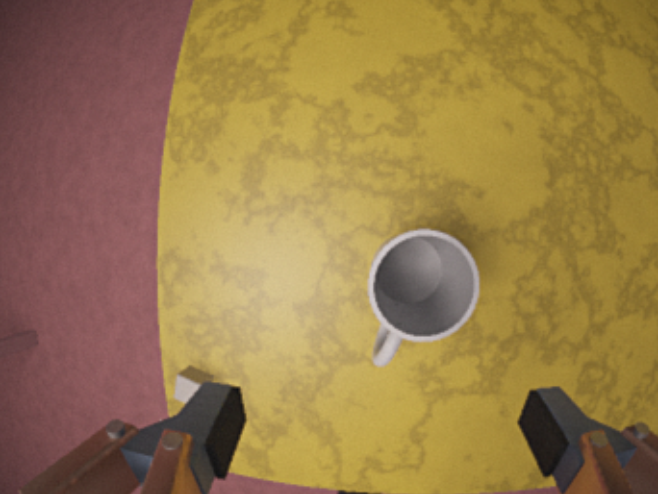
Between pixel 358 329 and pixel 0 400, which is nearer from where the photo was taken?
pixel 358 329

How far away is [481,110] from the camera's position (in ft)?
0.942

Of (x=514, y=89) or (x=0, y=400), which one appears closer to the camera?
(x=514, y=89)

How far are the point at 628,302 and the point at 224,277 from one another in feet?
1.388

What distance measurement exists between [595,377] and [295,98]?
1.387 feet

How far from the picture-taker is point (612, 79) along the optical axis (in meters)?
0.262

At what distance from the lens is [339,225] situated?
0.308 metres

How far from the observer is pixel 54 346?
1168mm

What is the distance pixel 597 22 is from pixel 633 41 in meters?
0.058

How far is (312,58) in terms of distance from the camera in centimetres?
30.7

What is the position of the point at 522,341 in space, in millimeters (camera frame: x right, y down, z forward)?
(185, 87, 287)

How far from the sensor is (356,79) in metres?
0.302

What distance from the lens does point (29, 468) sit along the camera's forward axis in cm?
129.2

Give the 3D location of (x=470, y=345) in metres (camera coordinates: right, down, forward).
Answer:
(0.131, 0.090, 0.294)

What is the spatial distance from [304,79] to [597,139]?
301 mm

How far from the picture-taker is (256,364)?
1.060 feet
